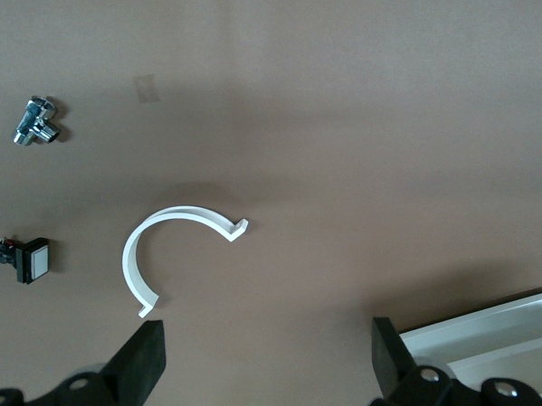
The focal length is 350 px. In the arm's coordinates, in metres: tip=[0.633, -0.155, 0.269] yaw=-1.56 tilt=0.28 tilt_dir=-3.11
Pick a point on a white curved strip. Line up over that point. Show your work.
White curved strip: at (159, 219)
Going straight down, the gripper lands at: (282, 163)
Gap right in the picture ≈ -0.150 m
Gap up in the picture ≈ -0.062 m
Picture right, in the arm's axes = (cos(yaw), sin(yaw)) = (cos(-1.56), sin(-1.56)) = (0.011, -1.000)
Picture up, in the arm's axes = (-sin(yaw), cos(yaw)) = (1.000, 0.011)
Move = gap right × picture right + gap up × picture up = -0.150 × (0.011, -1.000) + (-0.062) × (1.000, 0.011) = (-0.064, 0.149) m
New position = tip + move = (0.633, -0.155) + (-0.064, 0.149) = (0.569, -0.006) m
Length of the move = √((-0.064)² + 0.149²) = 0.162 m
Lined up before the move (within 0.02 m)? 0.162 ≥ 0.02, so no
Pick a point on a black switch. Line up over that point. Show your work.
Black switch: at (26, 259)
Going straight down, the gripper lands at: (282, 163)
Gap right in the picture ≈ -0.314 m
Gap up in the picture ≈ -0.107 m
Picture right, in the arm's axes = (cos(yaw), sin(yaw)) = (cos(-1.56), sin(-1.56)) = (0.011, -1.000)
Picture up, in the arm's axes = (-sin(yaw), cos(yaw)) = (1.000, 0.011)
Move = gap right × picture right + gap up × picture up = -0.314 × (0.011, -1.000) + (-0.107) × (1.000, 0.011) = (-0.110, 0.313) m
New position = tip + move = (0.633, -0.155) + (-0.110, 0.313) = (0.523, 0.158) m
Length of the move = √((-0.110)² + 0.313²) = 0.332 m
Lined up before the move (within 0.02 m)? 0.332 ≥ 0.02, so no
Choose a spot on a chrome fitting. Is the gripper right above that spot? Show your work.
Chrome fitting: at (36, 121)
Going straight down, the gripper lands at: (282, 163)
Gap right in the picture ≈ -0.271 m
Gap up in the picture ≈ 0.058 m
Picture right, in the arm's axes = (cos(yaw), sin(yaw)) = (cos(-1.56), sin(-1.56)) = (0.011, -1.000)
Picture up, in the arm's axes = (-sin(yaw), cos(yaw)) = (1.000, 0.011)
Move = gap right × picture right + gap up × picture up = -0.271 × (0.011, -1.000) + 0.058 × (1.000, 0.011) = (0.055, 0.272) m
New position = tip + move = (0.633, -0.155) + (0.055, 0.272) = (0.688, 0.117) m
Length of the move = √(0.055² + 0.272²) = 0.278 m
Lined up (within 0.02 m)? 0.278 ≥ 0.02, so no
